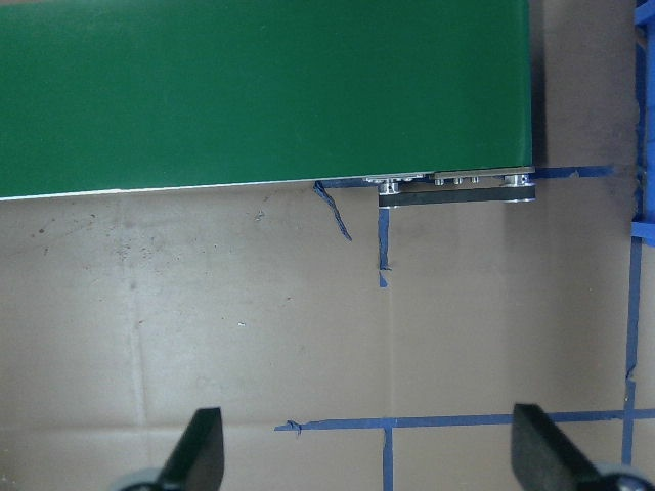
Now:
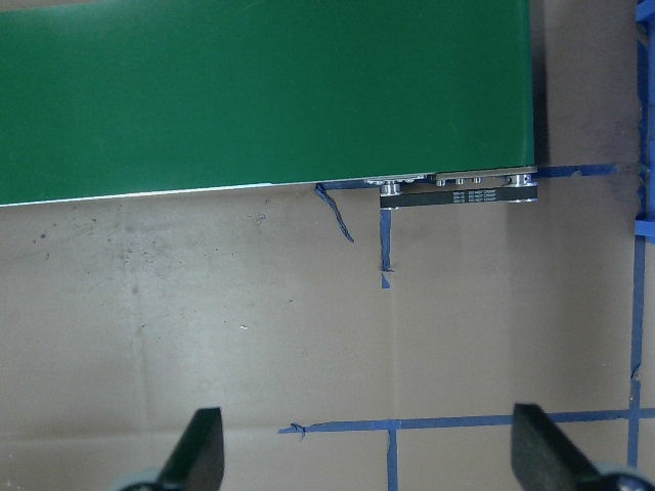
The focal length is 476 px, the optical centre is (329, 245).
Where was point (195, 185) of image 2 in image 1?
[195, 181]
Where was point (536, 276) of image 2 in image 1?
[533, 276]
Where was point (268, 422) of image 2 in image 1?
[265, 420]
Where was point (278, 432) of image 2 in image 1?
[275, 429]
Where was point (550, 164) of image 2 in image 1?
[548, 164]
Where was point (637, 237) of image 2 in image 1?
[633, 239]
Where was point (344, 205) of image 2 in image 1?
[343, 203]
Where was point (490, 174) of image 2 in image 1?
[488, 174]
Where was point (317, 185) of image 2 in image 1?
[316, 183]
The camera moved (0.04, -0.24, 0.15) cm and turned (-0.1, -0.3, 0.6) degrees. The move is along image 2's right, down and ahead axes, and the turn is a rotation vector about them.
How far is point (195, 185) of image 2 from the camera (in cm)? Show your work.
In image 1: (195, 181)
Lens distortion: small
Without the rotation = (195, 181) rotated by (0.1, 0.3, -0.6) degrees = (197, 182)
Shift in y = 182 - 185 = -3 px, too small to triangulate
Depth by eye: about 37.6 cm
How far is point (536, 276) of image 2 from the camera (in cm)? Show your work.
In image 1: (533, 276)
Lens distortion: small
Without the rotation = (533, 276) rotated by (0.1, 0.3, -0.6) degrees = (536, 273)
Shift in y = 273 - 276 = -3 px, too small to triangulate
Depth by eye: about 45.2 cm
